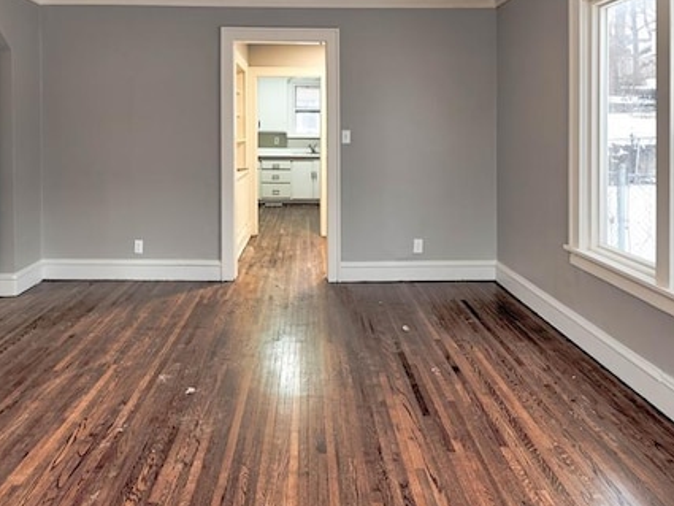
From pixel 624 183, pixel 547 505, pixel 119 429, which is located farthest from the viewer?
pixel 624 183

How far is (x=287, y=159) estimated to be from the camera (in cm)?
1191

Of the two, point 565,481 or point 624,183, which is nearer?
point 565,481

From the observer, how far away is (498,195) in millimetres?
5661

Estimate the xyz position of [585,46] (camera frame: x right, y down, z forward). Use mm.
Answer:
(1418, -1179, 3863)

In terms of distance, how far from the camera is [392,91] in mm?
5583

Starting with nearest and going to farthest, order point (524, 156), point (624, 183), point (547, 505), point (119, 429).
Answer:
1. point (547, 505)
2. point (119, 429)
3. point (624, 183)
4. point (524, 156)

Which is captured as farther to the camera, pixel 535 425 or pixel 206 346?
pixel 206 346

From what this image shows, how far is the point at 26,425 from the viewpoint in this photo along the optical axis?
8.98 feet

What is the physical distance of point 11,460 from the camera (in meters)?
2.43

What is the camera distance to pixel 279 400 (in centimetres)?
307

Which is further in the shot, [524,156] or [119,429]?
[524,156]

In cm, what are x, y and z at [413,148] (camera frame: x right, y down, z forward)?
(64, -88, 566)

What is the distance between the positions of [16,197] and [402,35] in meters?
3.35

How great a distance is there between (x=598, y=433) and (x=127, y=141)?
4.25 m

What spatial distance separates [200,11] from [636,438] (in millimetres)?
4441

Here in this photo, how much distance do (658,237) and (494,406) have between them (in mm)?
1061

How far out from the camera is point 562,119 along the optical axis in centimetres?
421

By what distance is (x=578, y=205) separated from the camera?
3982 millimetres

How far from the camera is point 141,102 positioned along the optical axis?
5467 mm

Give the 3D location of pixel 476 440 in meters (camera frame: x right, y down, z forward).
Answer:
(0.55, 0.73, 2.69)

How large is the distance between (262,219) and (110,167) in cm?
459

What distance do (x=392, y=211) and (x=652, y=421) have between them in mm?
3117
